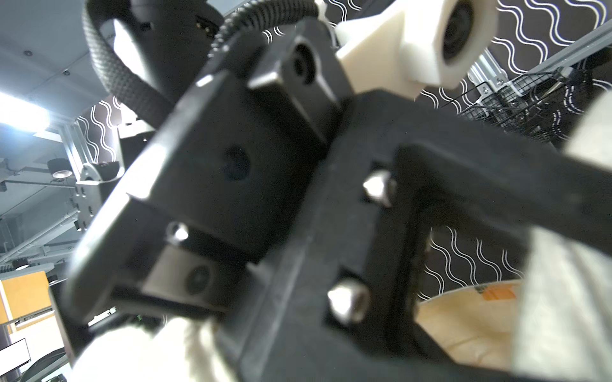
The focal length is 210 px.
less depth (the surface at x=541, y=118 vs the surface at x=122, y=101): The surface at x=122, y=101.
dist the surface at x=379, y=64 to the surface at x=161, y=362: 0.116 metres.
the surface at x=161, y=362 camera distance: 0.062 metres.
